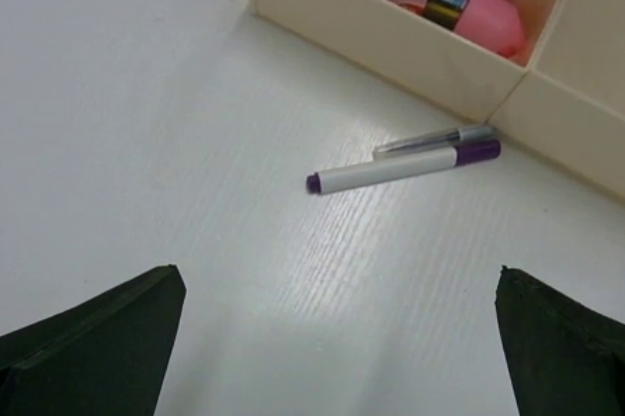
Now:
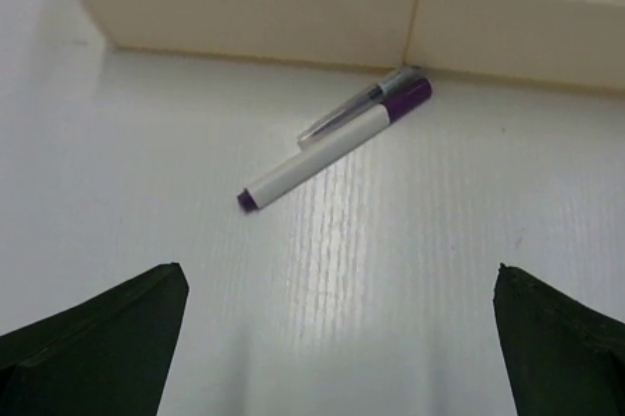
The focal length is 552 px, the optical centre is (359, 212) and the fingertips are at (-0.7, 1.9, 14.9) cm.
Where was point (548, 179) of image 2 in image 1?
[567, 265]
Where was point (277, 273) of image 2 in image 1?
[314, 252]
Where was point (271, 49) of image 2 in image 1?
[381, 67]
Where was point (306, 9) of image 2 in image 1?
[426, 50]
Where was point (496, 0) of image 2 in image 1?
[584, 108]
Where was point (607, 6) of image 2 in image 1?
out of view
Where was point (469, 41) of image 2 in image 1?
[548, 128]
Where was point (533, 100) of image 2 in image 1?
[581, 195]
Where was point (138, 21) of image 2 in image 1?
[284, 2]
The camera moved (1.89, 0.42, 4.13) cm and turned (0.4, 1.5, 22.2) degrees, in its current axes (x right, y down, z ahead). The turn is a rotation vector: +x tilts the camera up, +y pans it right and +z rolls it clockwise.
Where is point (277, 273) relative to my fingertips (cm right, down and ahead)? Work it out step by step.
In image 1: (314, 252)
Lens distortion: small
With the camera's turn undone = (314, 252) rotated by (-0.4, -1.5, -22.2) degrees = (319, 273)
Shift in x = 319 - 277 = 42 px
Pixels from centre = 319 - 359 = -40 px
Depth = (focal length · move right - pixels from centre · move ahead) / shift = (552 · 1.89 - (-40) · 4.13) / 42 = (1043.28 - (-165.2)) / 42 = 1208.48 / 42 = 28.8 cm
Right of the camera = (x - centre x) · depth / focal length = (277 - 359) · 28.8 / 552 = -4.3 cm
Down from the camera = (y - centre y) · depth / focal length = (273 - 212) · 28.8 / 552 = 3.2 cm
From the fingertips = (right, down, depth) - fingertips = (-4.3, 3.2, 28.8) - (-0.7, 1.9, 14.9) = (-3.6, 1.3, 13.9) cm
Between the fingers? no
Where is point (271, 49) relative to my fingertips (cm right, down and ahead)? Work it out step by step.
In image 1: (381, 67)
Lens distortion: small
With the camera's turn undone = (381, 67) rotated by (-0.4, -1.5, -22.2) degrees = (311, 76)
Shift in x = 311 - 271 = 40 px
Pixels from centre = 311 - 359 = -48 px
Depth = (focal length · move right - pixels from centre · move ahead) / shift = (552 · 1.89 - (-48) · 4.13) / 40 = (1043.28 - (-198.24)) / 40 = 1241.52 / 40 = 31.0 cm
Right of the camera = (x - centre x) · depth / focal length = (271 - 359) · 31.0 / 552 = -4.9 cm
Down from the camera = (y - centre y) · depth / focal length = (49 - 212) · 31.0 / 552 = -9.2 cm
From the fingertips = (right, down, depth) - fingertips = (-4.9, -9.2, 31.0) - (-0.7, 1.9, 14.9) = (-4.2, -11.1, 16.1) cm
Between the fingers? no
